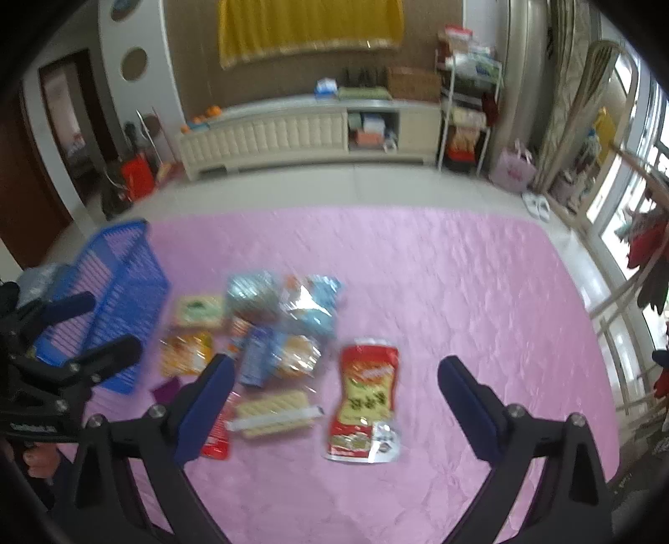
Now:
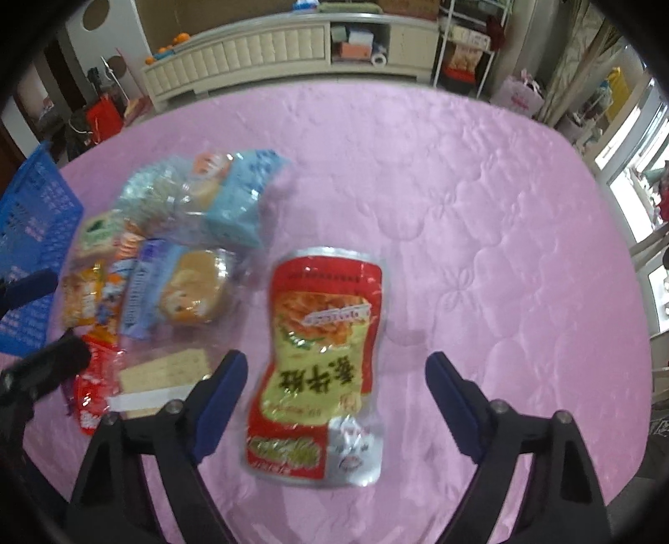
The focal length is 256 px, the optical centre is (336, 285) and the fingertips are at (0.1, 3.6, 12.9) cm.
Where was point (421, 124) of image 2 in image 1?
[424, 247]
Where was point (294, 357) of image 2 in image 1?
[357, 392]
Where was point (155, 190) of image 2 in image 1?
[261, 295]
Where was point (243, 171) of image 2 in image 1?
[322, 292]
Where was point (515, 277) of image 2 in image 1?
[477, 348]
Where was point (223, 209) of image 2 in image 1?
[315, 317]
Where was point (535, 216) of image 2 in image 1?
[496, 307]
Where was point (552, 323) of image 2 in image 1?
[503, 374]
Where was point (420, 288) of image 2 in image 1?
[419, 358]
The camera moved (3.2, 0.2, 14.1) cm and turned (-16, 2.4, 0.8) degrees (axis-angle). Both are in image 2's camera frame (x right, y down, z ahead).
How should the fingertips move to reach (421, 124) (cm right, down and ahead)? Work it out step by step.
Match in image 1: (424, 247)
Lens distortion: too large to triangulate
Depth by eye ≈ 22.1 cm
Right of the camera ≈ 9.0 cm
Down from the camera ≈ -16.9 cm
From the fingertips = (right, down, depth) - fingertips = (9.0, -16.9, 22.1) - (0.1, 3.6, 12.9) = (8.9, -20.5, 9.2) cm
If I closed now, would that point be between the fingertips? no
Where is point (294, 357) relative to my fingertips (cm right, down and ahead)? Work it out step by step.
Match in image 1: (357, 392)
Lens distortion: too large to triangulate
Depth by eye ≈ 12.4 cm
Right of the camera = (x - centre x) · depth / focal length = (294 - 336) · 12.4 / 256 = -2.0 cm
Down from the camera = (y - centre y) · depth / focal length = (357 - 285) · 12.4 / 256 = 3.5 cm
From the fingertips = (right, down, depth) - fingertips = (-2.0, 3.5, 12.4) - (0.1, 3.6, 12.9) = (-2.1, -0.1, -0.5) cm
If I closed now, would that point be between the fingertips? maybe
